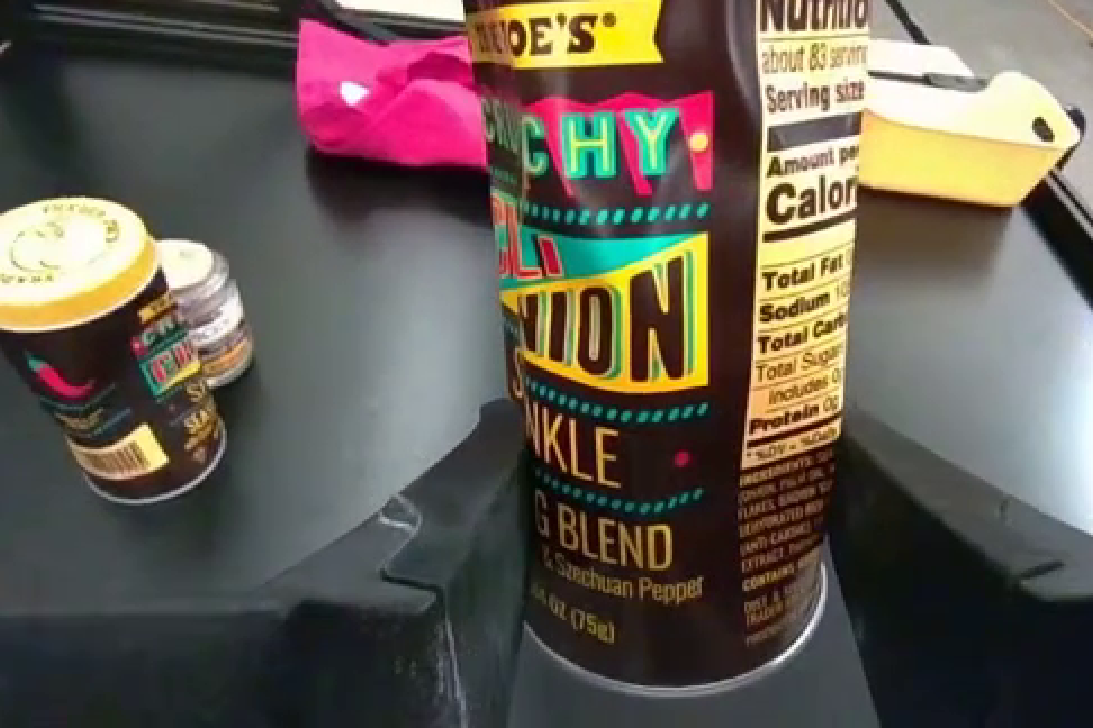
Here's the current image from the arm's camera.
the yellow-lidded jar at <57, 277> major axis length ... 0.114 m.
distance from camera to the yellow-lidded jar at <57, 277> ... 0.210 m.
